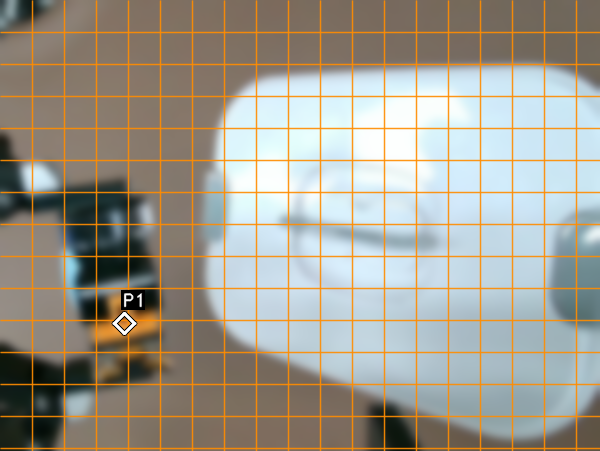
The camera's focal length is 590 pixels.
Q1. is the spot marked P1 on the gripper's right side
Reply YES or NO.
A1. NO.

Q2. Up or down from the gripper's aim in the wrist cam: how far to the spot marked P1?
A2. 1.6 cm up.

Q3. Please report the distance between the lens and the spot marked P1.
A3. Approximately 19.7 cm.

